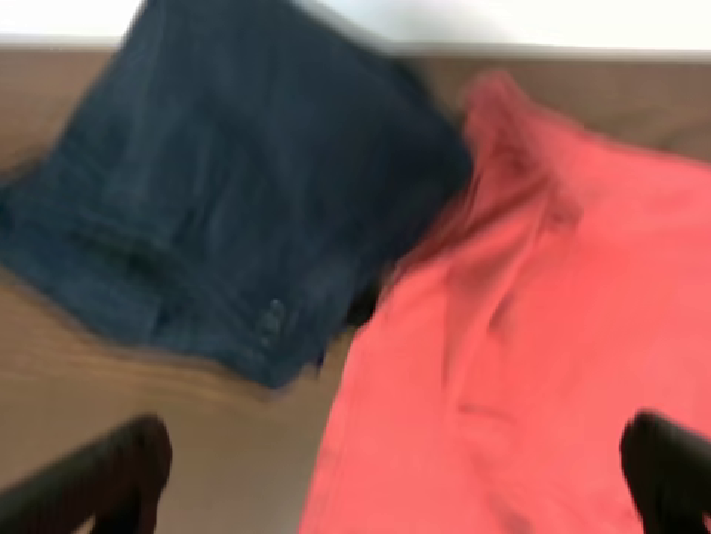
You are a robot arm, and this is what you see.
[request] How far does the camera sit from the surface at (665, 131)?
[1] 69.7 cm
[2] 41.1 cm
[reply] [2]
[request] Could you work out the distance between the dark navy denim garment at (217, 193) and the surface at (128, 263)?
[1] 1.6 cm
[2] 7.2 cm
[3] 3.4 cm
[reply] [2]
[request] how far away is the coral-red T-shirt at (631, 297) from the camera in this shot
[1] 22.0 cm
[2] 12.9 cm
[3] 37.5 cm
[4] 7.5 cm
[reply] [3]
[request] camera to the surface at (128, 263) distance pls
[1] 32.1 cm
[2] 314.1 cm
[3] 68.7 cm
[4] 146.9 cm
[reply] [1]
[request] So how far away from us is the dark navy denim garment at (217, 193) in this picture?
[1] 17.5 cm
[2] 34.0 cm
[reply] [2]
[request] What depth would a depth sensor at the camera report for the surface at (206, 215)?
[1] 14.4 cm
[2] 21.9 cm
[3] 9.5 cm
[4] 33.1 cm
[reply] [4]
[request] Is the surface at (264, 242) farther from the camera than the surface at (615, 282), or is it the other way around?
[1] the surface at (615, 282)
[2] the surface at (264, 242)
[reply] [1]
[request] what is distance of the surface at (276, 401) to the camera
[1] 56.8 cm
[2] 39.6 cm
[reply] [2]
